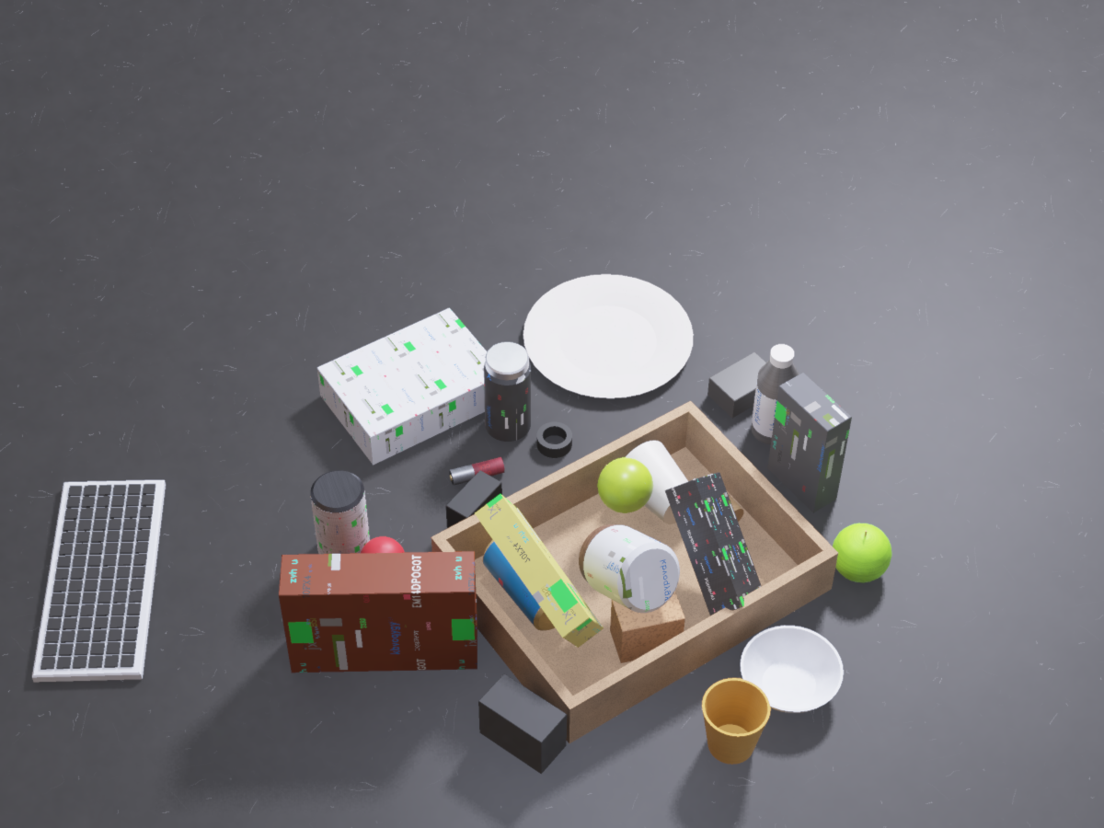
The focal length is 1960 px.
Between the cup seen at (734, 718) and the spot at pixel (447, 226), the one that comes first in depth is the cup seen at (734, 718).
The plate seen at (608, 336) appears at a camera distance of 2.74m.
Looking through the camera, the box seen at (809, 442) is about 2.46m away.
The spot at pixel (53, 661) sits 2.36m from the camera.
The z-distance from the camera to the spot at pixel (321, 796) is 2.26m.
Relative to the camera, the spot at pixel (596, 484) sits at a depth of 2.54m.
